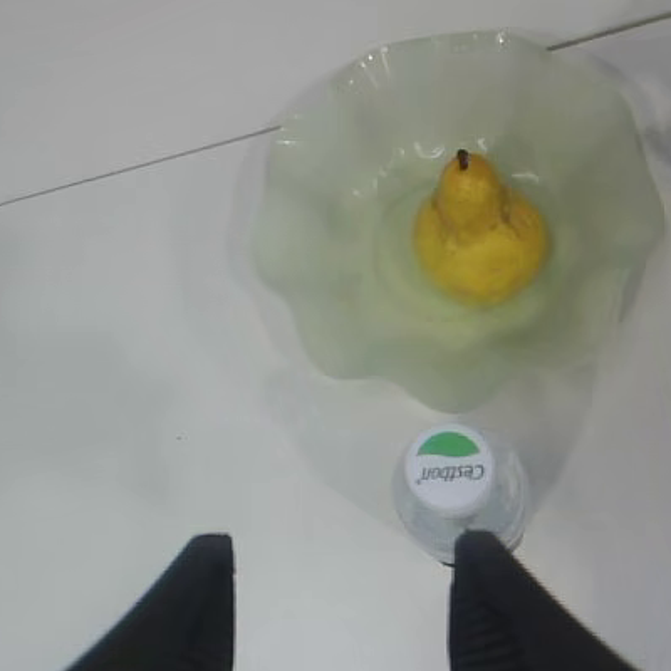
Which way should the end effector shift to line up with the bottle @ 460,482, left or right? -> right
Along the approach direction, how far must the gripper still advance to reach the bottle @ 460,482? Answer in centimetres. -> 15.4
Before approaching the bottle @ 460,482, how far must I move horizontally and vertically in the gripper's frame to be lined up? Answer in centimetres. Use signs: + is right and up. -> 4.4, -6.5
